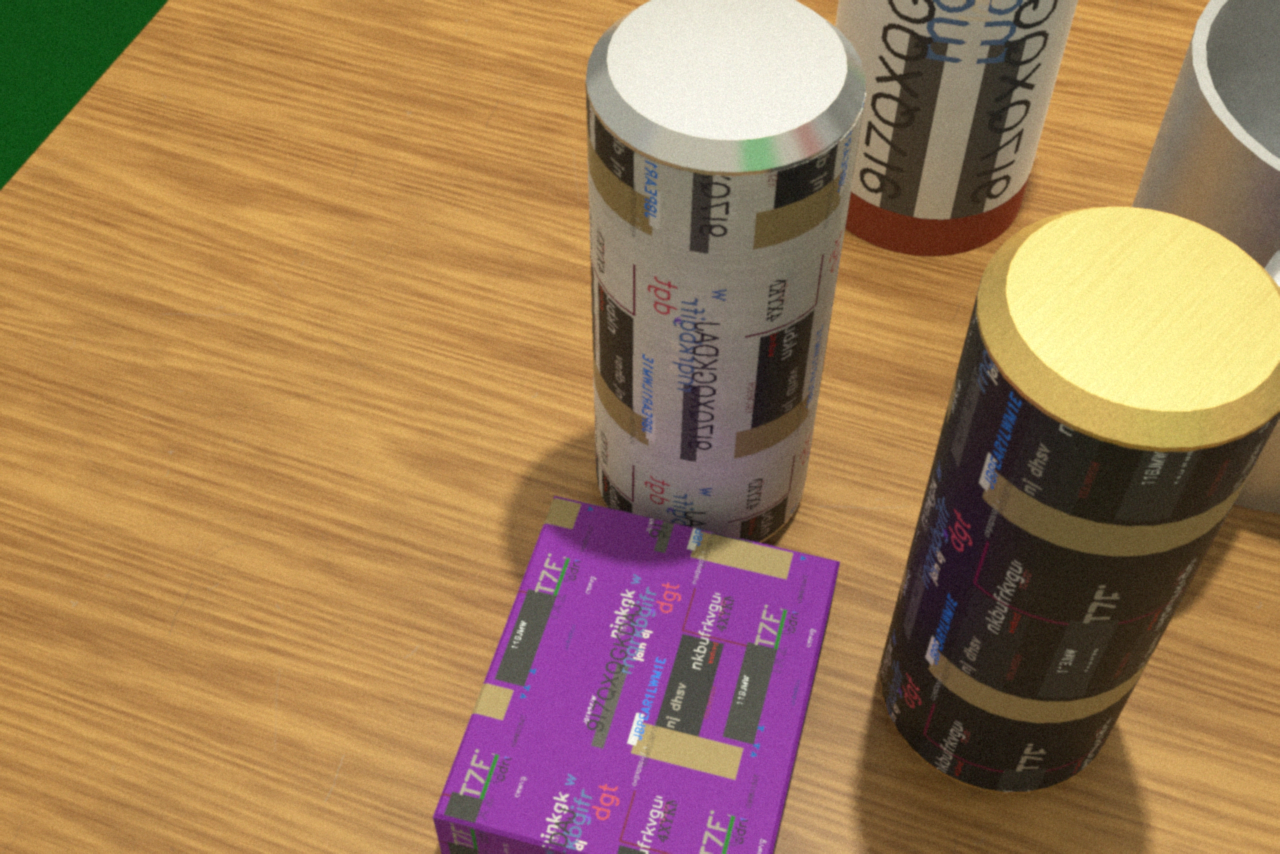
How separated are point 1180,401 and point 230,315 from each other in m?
0.274

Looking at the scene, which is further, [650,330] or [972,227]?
[972,227]

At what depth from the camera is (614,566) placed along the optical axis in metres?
0.349

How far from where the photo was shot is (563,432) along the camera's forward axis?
406mm

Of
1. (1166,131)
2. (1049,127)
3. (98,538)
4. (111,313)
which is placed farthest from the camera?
(1049,127)

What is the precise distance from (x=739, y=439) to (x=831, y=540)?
0.187ft

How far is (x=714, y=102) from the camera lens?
0.930 ft

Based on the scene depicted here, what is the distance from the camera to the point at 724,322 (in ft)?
1.016

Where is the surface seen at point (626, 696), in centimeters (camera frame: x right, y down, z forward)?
(-0.3, 5.7, 32.9)

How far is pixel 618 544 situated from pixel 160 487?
12.4cm

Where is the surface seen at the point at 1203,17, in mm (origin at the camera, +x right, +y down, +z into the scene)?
(128, -93, 352)

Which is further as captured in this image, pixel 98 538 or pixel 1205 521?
pixel 98 538

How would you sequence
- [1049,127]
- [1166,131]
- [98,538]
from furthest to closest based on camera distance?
1. [1049,127]
2. [98,538]
3. [1166,131]

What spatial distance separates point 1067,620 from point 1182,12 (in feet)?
1.008

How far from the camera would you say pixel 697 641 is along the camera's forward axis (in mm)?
337

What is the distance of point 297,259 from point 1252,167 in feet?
0.836

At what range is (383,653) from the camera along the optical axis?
0.365m

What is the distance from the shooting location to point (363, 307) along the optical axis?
432mm

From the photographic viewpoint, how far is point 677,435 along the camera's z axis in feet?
1.118

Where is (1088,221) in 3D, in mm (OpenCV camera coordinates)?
(77, -35, 265)

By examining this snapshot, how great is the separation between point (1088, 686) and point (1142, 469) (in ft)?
0.238

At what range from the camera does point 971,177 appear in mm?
422
